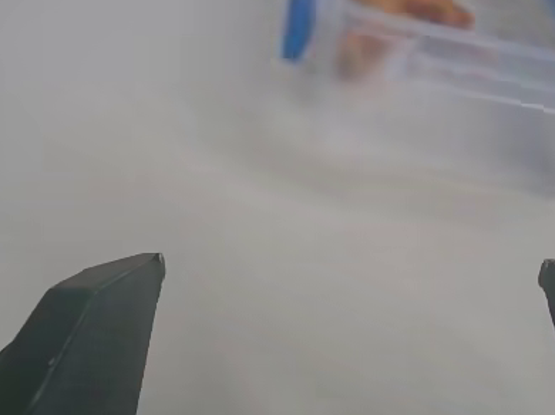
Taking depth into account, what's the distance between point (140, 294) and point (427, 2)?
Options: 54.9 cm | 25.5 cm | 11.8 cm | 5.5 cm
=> 25.5 cm
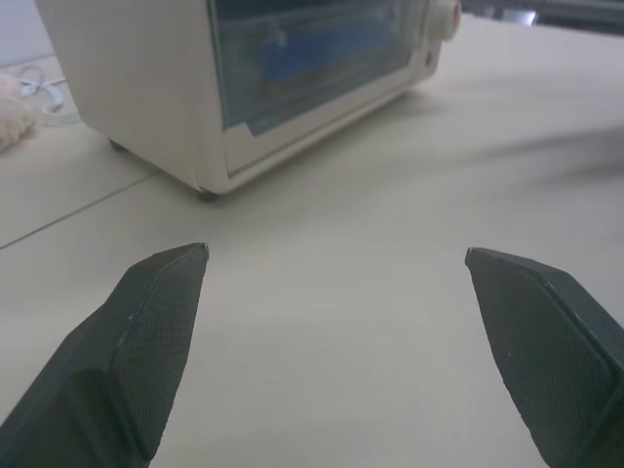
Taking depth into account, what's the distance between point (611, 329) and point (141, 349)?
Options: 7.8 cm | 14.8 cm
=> 7.8 cm
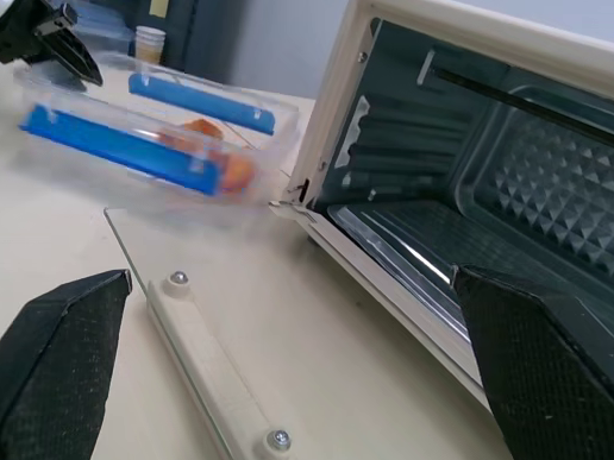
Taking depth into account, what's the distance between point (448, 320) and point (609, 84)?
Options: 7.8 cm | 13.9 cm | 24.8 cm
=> 13.9 cm
